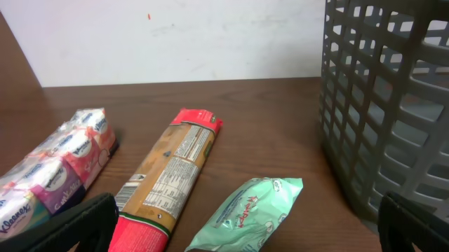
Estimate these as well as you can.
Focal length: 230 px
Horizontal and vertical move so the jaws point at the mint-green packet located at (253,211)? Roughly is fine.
Right: 0.03 m; down: 0.10 m.

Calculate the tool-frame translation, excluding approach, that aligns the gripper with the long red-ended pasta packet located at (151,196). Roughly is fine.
Left: 0.09 m; down: 0.12 m.

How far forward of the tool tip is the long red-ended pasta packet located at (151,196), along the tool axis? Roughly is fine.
Roughly 0.13 m.

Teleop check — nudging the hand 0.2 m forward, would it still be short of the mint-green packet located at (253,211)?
Nope.

